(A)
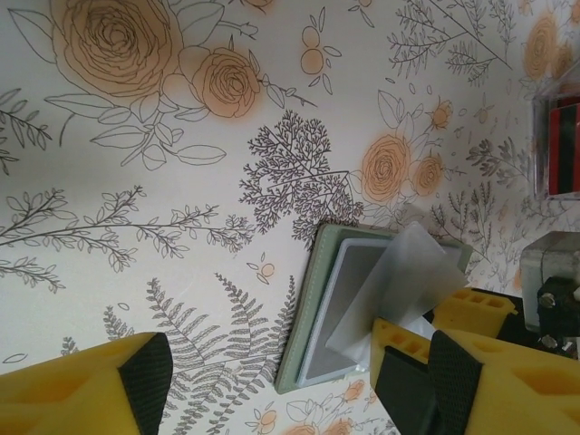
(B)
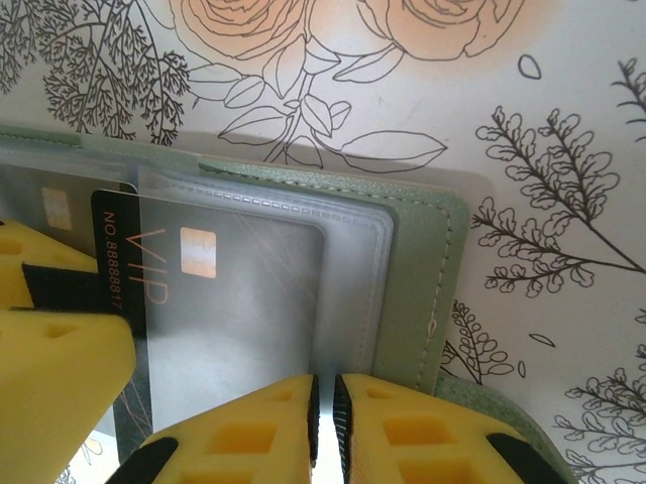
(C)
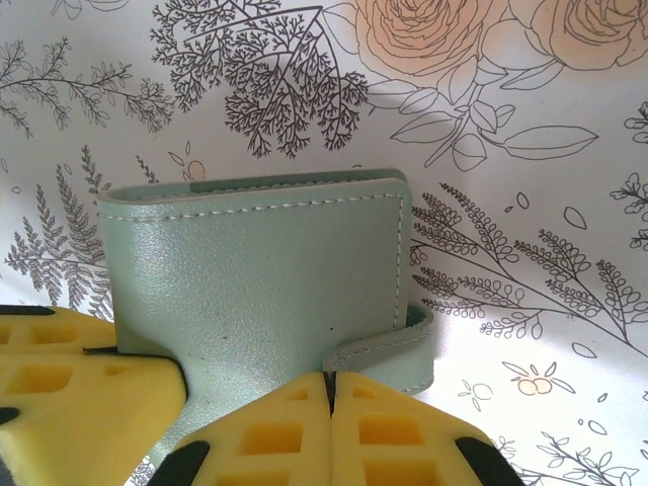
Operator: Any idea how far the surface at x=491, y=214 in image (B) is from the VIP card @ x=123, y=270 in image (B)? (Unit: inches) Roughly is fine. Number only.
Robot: 3
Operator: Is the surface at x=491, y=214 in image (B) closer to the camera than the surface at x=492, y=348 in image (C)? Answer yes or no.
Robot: yes
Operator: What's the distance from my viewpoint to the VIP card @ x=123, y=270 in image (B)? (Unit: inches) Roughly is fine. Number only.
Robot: 4
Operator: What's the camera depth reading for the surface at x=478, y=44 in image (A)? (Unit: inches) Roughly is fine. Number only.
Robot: 9
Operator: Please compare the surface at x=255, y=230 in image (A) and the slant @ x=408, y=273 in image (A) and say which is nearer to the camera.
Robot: surface at x=255, y=230 in image (A)
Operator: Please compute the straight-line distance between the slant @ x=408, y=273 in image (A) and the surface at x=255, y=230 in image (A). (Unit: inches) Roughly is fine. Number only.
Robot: 4
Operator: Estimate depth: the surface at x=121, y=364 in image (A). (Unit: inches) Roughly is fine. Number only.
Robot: 3
